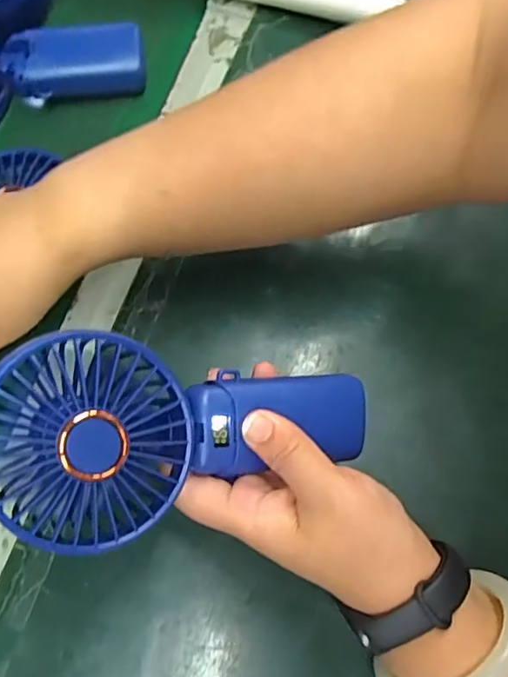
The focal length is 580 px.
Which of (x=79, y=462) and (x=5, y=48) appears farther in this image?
(x=5, y=48)

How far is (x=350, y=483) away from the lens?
24.2 centimetres

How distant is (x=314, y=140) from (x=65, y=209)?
0.119 meters

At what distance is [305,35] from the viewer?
473mm

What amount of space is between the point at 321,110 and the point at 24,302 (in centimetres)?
16.6

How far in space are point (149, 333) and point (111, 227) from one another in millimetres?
86

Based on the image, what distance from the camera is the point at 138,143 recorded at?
288 mm

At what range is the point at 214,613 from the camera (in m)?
0.291

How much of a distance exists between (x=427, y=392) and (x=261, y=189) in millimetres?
157

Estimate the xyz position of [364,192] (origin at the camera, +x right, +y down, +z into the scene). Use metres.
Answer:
(0.051, -0.066, 0.301)

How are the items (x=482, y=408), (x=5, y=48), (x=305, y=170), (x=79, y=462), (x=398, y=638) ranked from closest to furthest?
(x=79, y=462), (x=398, y=638), (x=305, y=170), (x=482, y=408), (x=5, y=48)

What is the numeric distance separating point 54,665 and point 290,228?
0.258 m

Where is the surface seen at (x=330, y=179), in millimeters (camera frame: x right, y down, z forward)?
(34, -71, 294)

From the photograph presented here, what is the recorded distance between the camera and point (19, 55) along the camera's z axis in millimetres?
419

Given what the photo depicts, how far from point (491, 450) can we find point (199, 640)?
7.76 inches

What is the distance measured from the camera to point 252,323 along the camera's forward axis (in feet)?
1.202

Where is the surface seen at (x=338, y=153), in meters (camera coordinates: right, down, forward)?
(0.036, -0.080, 0.286)

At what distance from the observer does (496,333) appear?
38.0 cm

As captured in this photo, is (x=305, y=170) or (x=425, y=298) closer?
(x=305, y=170)

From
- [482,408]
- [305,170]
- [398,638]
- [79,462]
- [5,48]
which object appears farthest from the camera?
[5,48]

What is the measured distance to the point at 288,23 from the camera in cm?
47.0

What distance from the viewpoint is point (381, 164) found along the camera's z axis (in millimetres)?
292
